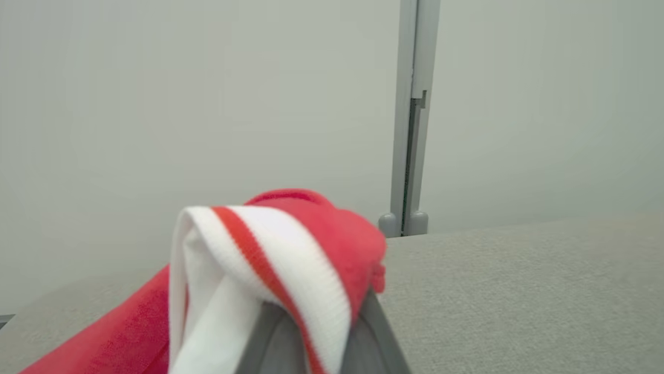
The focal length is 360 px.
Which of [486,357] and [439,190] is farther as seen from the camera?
[439,190]

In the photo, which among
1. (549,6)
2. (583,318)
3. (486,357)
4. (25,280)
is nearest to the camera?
(486,357)

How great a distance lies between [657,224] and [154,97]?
825mm

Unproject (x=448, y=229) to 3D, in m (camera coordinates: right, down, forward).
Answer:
(0.277, 0.101, 0.857)

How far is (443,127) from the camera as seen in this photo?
2.486 feet

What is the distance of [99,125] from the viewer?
661mm

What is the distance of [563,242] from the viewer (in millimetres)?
456

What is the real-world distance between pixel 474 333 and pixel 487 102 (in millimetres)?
560

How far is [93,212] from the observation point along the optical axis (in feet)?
2.368

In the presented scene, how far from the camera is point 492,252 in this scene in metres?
0.441

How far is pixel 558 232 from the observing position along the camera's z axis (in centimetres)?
48.6

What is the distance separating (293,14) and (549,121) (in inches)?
22.55

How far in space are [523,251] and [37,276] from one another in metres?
0.943

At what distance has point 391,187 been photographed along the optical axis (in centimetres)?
80.0

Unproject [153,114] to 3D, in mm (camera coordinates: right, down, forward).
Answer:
(-328, -134, 668)

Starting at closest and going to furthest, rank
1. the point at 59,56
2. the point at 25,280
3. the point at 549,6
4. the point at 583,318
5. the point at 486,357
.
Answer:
1. the point at 486,357
2. the point at 583,318
3. the point at 59,56
4. the point at 549,6
5. the point at 25,280

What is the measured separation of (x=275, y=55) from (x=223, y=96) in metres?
0.121

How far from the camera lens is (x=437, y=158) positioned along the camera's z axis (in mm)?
784

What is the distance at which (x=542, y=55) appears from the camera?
724 mm

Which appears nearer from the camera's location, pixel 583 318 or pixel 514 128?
pixel 583 318

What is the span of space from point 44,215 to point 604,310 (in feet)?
3.030

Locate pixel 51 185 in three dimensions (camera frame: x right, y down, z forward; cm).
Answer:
(-54.6, -0.4, 68.8)

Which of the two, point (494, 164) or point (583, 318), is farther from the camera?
point (494, 164)
